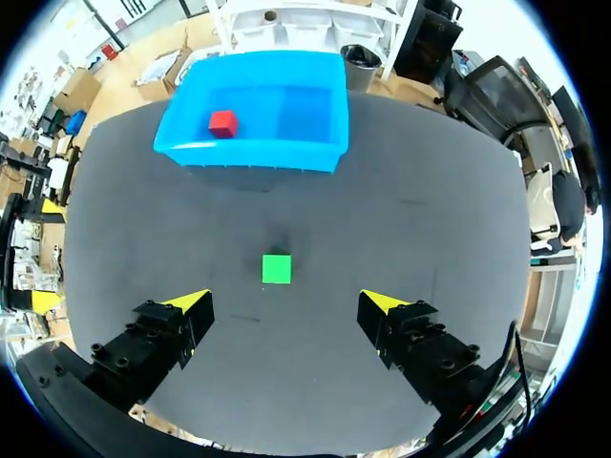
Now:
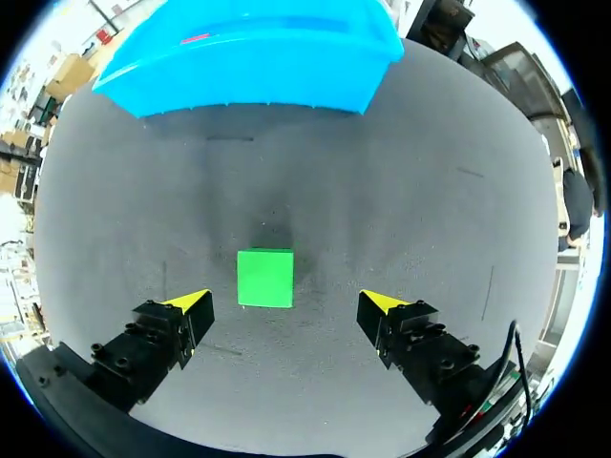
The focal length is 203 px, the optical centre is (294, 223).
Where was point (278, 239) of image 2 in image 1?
[282, 248]
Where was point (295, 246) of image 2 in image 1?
[291, 252]
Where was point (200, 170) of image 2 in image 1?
[235, 208]
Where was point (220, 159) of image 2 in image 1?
[247, 202]
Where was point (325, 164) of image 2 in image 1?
[308, 206]
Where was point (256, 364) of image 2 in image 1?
[268, 325]
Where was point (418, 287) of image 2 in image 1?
[367, 277]
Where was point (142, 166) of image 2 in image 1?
[192, 201]
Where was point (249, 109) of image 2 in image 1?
[263, 170]
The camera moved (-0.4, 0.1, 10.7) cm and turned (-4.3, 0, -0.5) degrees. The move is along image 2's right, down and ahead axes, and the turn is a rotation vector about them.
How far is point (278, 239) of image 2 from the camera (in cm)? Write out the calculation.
Match in image 1: (282, 248)
Lens distortion: small
Corrected for the turn = (282, 248) rotated by (4.3, 0, 0.5) degrees = (282, 233)
Disparity in y = 233 − 239 = -6 px, too small to triangulate
Estimated depth ≈ 12.6 cm
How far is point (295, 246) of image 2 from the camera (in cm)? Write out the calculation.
Match in image 1: (291, 252)
Lens distortion: small
Corrected for the turn = (291, 252) rotated by (4.3, 0, 0.5) degrees = (291, 237)
Disparity in y = 237 − 246 = -9 px, too small to triangulate
Estimated depth ≈ 12.5 cm
